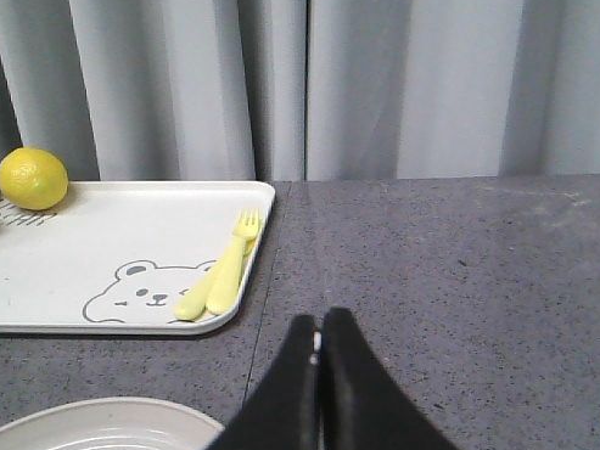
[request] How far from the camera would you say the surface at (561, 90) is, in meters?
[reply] 0.677 meters
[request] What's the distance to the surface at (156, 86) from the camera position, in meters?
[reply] 0.706 meters
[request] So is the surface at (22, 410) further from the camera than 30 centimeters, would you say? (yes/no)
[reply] yes
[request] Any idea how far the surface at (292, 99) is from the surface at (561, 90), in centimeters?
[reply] 30.9 centimeters
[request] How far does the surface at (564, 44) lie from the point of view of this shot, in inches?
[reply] 25.7 inches
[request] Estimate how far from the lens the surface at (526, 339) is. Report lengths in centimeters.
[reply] 43.7 centimeters
